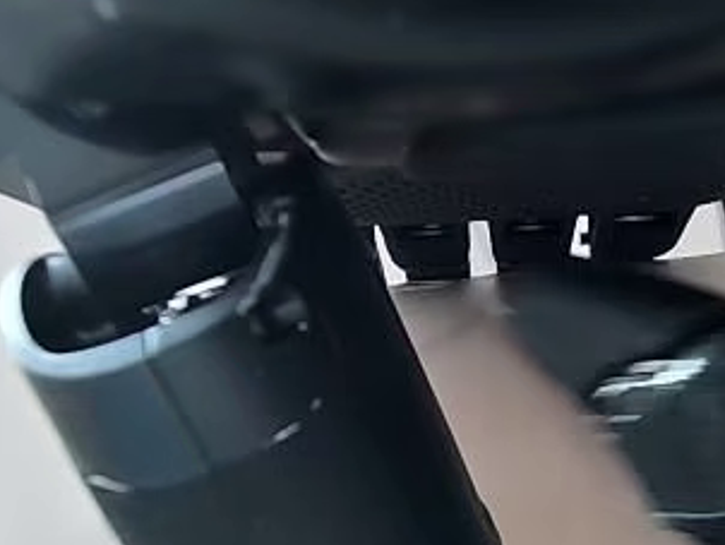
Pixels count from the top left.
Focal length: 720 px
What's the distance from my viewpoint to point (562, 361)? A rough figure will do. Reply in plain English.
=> It's roughly 0.10 m from the lens.
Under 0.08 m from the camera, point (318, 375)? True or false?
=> true
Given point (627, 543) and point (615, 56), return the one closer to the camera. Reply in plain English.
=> Point (615, 56).
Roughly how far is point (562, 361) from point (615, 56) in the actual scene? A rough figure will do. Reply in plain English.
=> It's about 0.05 m.
